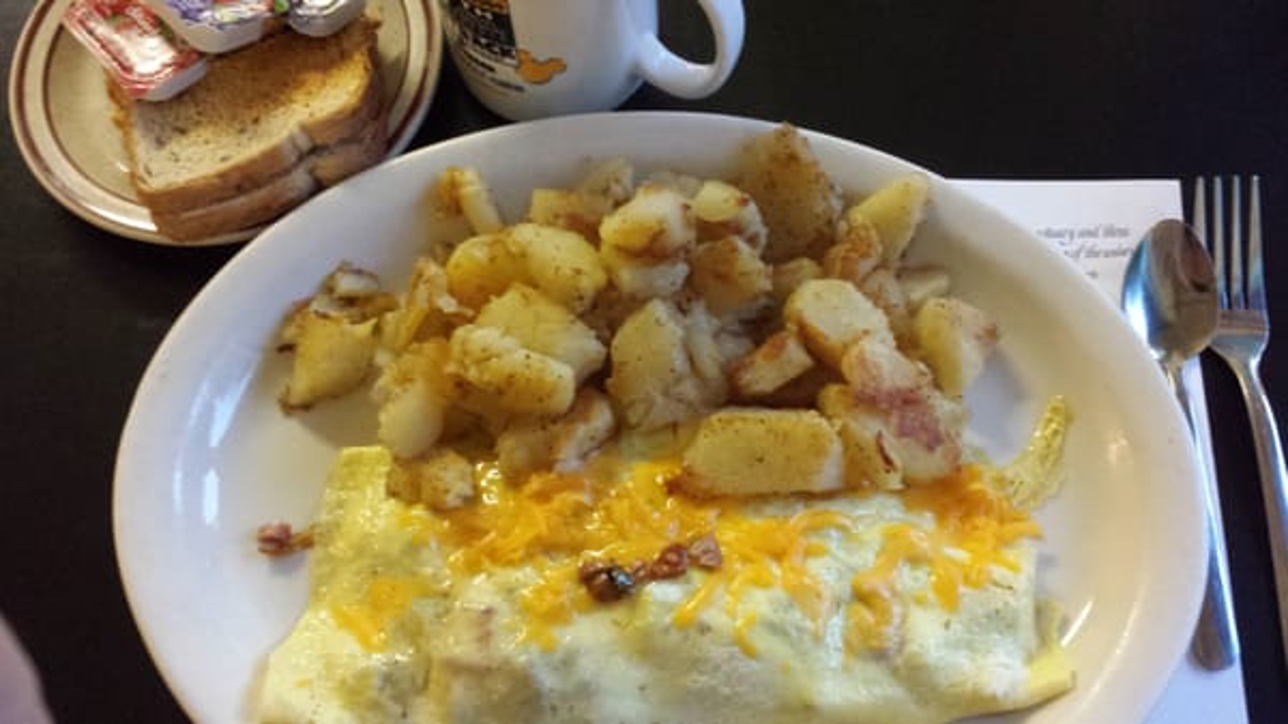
<question>To grasp the diced potato located at (763, 454), what opening width is needed?</question>
<answer>0.025 meters.</answer>
<question>What would the spoon handle located at (1218, 572) measure tip to tip?</question>
<answer>0.096 meters.</answer>
<question>Longest side of the spoon — how long?</question>
<answer>0.155 meters.</answer>
<question>I need to know which is nearer the camera, the spoon or the diced potato located at (763, 454).</question>
<answer>The diced potato.</answer>
